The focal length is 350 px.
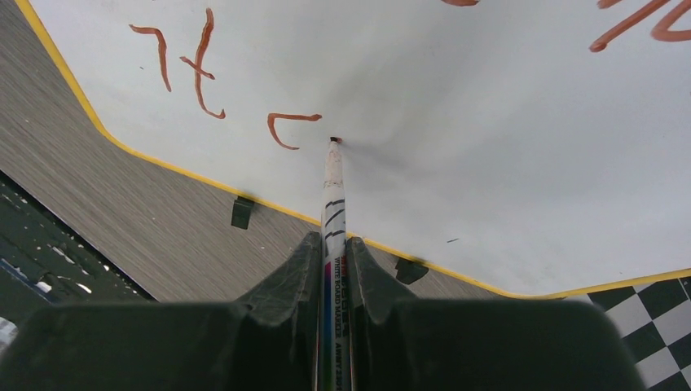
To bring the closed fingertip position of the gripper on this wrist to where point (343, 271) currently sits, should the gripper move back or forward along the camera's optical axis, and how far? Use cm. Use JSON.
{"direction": "back", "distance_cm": 2.5}

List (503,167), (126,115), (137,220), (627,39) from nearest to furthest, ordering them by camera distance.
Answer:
(627,39), (503,167), (126,115), (137,220)

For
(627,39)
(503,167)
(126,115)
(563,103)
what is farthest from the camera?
(126,115)

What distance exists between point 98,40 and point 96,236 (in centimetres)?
19.7

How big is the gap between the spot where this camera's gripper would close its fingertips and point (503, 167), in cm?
8.3

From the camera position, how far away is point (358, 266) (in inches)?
4.11

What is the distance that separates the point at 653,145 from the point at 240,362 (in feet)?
0.504

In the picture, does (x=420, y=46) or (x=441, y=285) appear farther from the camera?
(x=441, y=285)

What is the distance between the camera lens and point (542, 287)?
10.17 inches

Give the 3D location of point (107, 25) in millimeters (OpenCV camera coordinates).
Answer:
(-98, -74, 147)

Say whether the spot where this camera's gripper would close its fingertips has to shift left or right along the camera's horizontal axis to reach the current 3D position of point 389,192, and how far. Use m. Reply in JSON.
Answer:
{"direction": "right", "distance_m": 0.031}

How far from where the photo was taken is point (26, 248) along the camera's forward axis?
0.964ft

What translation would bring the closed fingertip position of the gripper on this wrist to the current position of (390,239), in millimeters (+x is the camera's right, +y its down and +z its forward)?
(40, 11, 112)

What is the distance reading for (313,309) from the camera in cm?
10.0

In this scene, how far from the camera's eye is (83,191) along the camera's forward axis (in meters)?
0.283

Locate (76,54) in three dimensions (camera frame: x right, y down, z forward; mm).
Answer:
(-130, -71, 171)

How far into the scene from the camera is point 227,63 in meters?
0.148

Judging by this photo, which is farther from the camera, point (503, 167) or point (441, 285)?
point (441, 285)

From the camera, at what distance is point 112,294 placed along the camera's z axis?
12.19 inches

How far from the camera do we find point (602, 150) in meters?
0.132

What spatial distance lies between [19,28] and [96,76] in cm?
13.5

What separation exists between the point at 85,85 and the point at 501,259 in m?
0.275

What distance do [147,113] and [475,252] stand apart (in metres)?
0.224

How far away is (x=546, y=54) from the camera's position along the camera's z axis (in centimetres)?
10.6

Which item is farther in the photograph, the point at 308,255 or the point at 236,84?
the point at 236,84

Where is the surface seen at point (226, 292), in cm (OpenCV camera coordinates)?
(-10.2, 8.3, 31.4)

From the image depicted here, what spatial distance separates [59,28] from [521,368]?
211 mm
